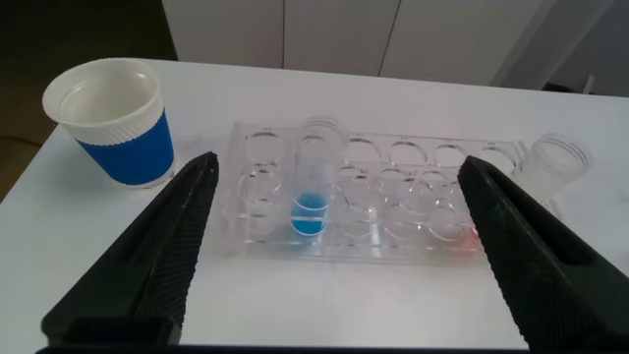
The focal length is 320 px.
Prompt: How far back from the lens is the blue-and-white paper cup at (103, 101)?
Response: about 25.4 centimeters

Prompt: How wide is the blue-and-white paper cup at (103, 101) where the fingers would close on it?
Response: about 7.6 centimeters

